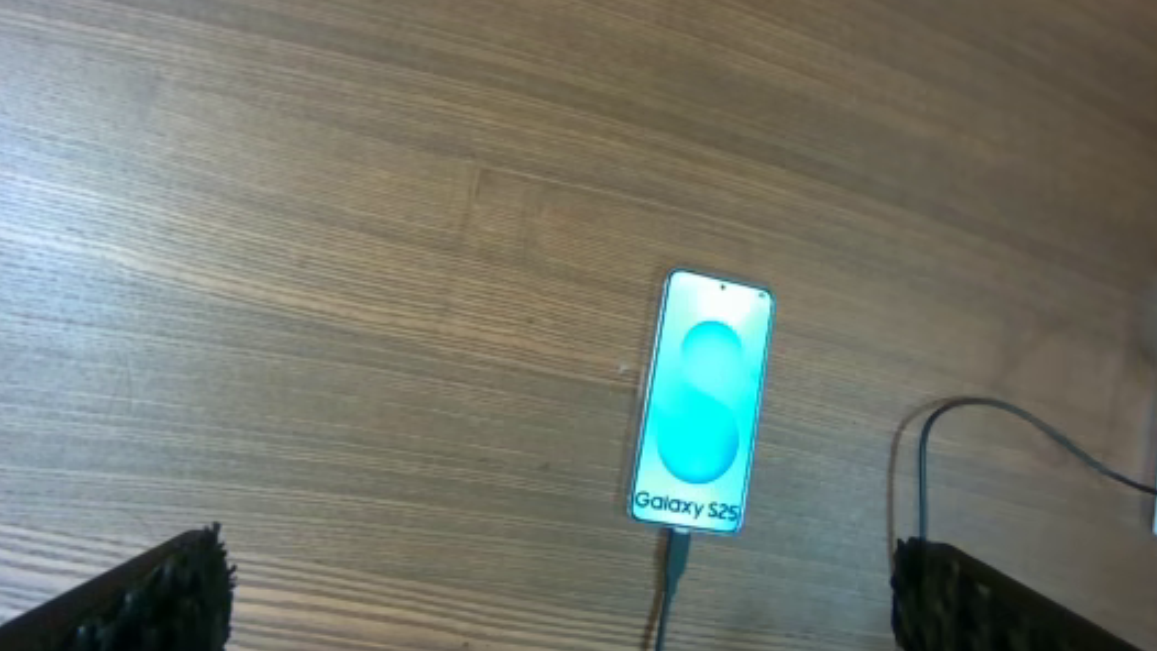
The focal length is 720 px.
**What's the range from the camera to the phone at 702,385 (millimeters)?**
approx. 415 mm

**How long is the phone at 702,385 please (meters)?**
approx. 0.145 m

